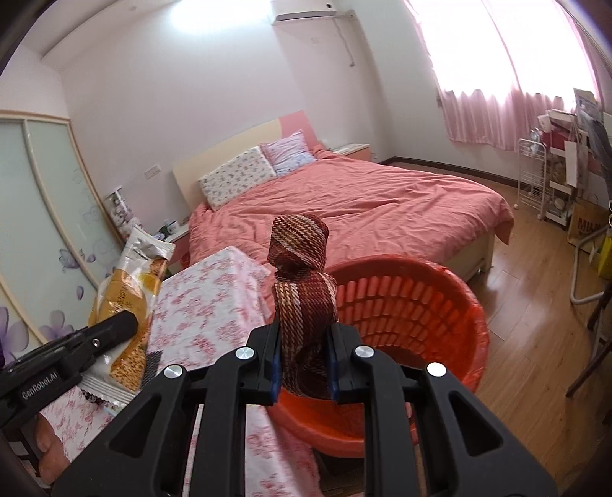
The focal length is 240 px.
Q: What's the depth of the brown striped cloth scrunchie at x=302, y=283 in this frame in cm?
A: Around 10 centimetres
Q: Guess how far the red basket at x=451, y=306 is from the lens. Report lengths in cm.
A: Around 26 centimetres
Q: Quick one: depth of pixel x=310, y=161 in cm?
A: Around 211 centimetres
Q: Distance of the red basket at x=451, y=306 relative to pixel x=310, y=161 in cm?
A: Around 206 centimetres
